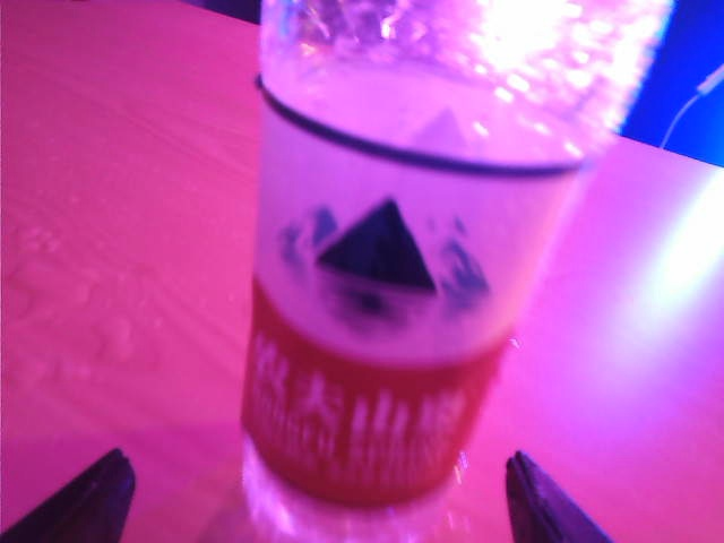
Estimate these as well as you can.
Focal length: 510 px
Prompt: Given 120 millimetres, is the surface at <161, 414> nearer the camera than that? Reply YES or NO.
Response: NO

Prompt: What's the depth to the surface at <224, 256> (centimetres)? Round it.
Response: 27 centimetres.

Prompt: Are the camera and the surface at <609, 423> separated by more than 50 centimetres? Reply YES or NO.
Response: NO

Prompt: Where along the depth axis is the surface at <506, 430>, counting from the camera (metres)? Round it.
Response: The depth is 0.20 metres.

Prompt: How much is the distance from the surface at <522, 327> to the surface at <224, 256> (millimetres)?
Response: Just about 157 millimetres.

